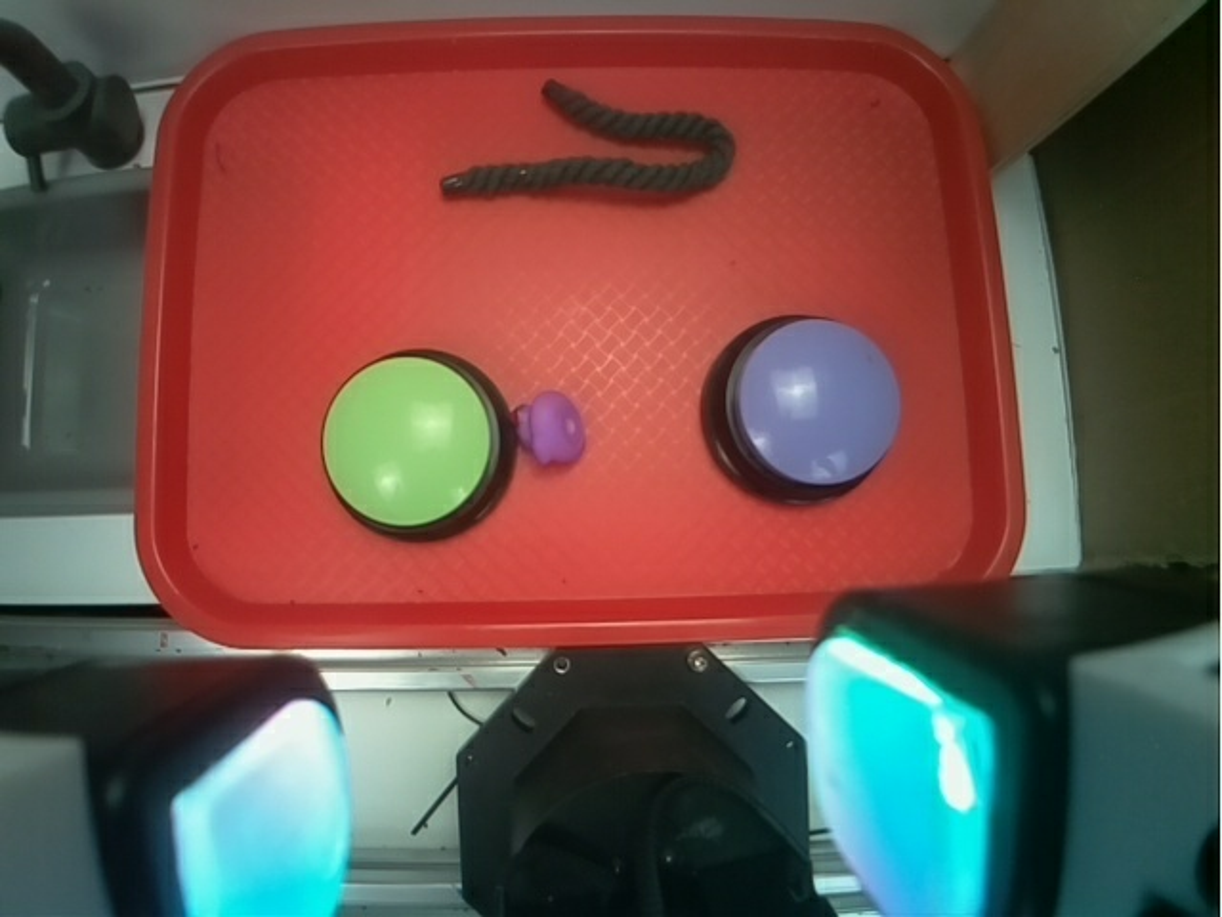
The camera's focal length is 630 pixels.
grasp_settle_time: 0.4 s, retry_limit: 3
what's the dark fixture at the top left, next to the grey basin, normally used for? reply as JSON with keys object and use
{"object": "faucet", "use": "dispensing water into a sink"}

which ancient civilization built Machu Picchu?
The Inca built Machu Picchu in the 15th century.

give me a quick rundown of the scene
A red tray holds a dark twisted rope bent into a U, two round domed buttons on black bases, one green and one bluish-purple, and a small purple rubbery-looking item beside the green one. There's a dark faucet and grey basin to the left. Gripper parts with glowing cyan-white surfaces show at the bottom corners, with a black mount between them.

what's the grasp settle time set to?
0.4 s

